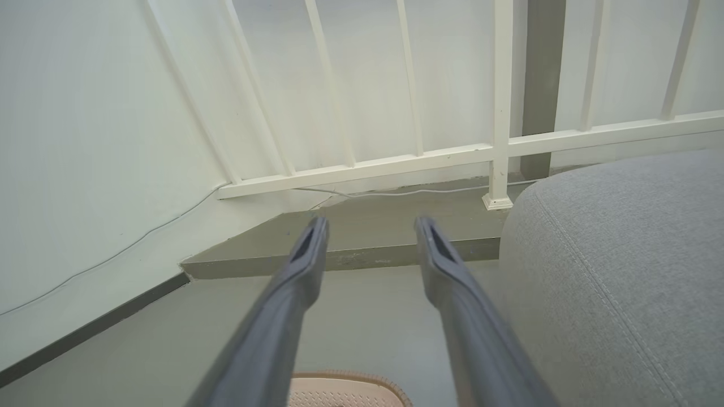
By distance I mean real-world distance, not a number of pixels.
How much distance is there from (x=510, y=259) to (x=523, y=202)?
0.090m

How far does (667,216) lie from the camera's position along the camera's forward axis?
258 mm

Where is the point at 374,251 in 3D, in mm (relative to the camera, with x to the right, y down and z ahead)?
(34, 137, 757)

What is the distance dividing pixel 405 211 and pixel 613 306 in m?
0.655

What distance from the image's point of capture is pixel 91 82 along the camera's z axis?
0.644 m

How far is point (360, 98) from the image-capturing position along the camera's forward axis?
919 millimetres

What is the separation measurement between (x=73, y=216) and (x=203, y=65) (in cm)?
53.6

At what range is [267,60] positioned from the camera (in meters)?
0.873

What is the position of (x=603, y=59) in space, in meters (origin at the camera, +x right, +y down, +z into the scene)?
(0.530, -0.315, 0.582)

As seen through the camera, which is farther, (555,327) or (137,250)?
(137,250)

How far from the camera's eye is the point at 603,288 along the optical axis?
24.5cm

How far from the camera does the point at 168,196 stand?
81.9 cm

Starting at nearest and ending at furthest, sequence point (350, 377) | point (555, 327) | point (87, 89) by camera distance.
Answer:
point (555, 327) → point (350, 377) → point (87, 89)

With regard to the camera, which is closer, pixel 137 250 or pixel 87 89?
pixel 87 89

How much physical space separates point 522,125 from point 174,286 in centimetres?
128.2

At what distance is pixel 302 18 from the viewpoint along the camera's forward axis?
813 millimetres

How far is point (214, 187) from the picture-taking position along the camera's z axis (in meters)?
0.887

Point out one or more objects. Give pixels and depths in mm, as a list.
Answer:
- laundry basket (345, 390): 419 mm
